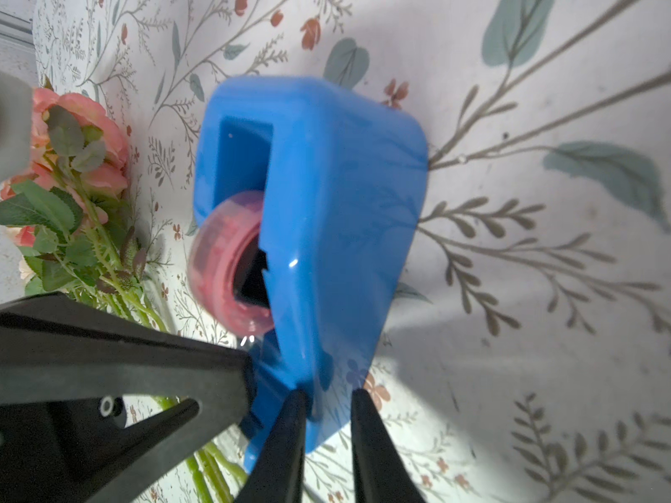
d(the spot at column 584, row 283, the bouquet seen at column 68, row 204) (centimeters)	31.8
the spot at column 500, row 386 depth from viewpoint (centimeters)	8.5
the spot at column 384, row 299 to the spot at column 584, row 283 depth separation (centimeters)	2.7
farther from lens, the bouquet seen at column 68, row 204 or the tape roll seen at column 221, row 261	bouquet
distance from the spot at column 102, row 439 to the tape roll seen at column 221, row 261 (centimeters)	6.5
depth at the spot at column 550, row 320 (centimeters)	7.7
